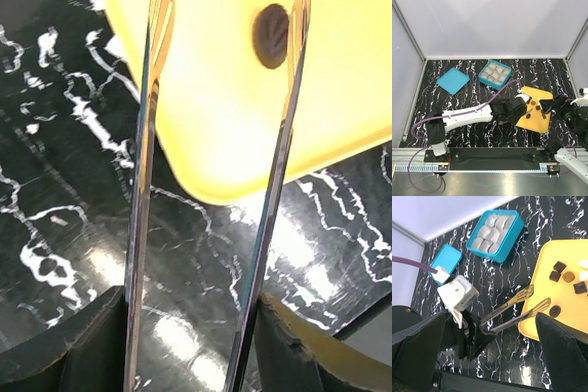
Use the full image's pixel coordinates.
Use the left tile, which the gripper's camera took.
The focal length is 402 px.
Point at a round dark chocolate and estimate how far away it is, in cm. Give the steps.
Position in the image: (272, 34)
Opposite edges: (251, 35), (287, 37)
Size in the image = √((287 − 251)² + (37 − 35)²) = 36 px
Real size ≈ 2.2 cm
Depth = focal length × real size ÷ size in the image = 402 × 2.2 ÷ 36 = 24.6 cm
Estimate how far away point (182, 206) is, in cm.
28.3
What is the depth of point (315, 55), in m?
0.258
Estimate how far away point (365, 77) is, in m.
0.261
